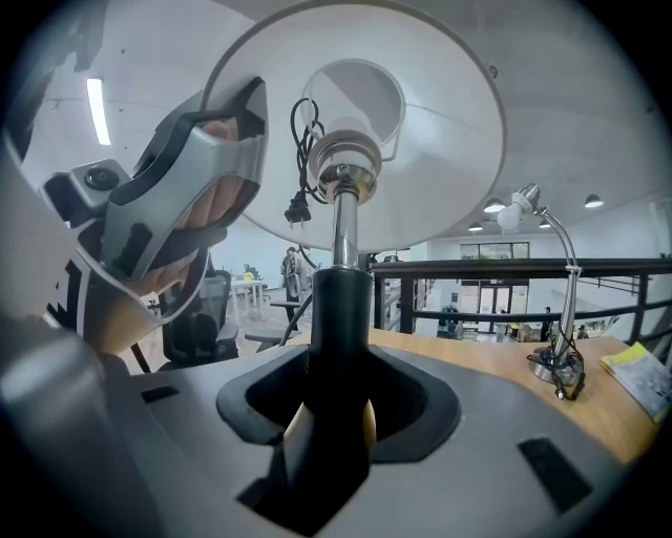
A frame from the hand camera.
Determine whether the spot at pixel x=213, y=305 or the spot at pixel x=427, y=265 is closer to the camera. the spot at pixel x=427, y=265
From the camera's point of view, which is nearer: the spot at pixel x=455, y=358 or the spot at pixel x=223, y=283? the spot at pixel x=455, y=358
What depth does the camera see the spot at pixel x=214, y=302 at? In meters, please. 0.854 m
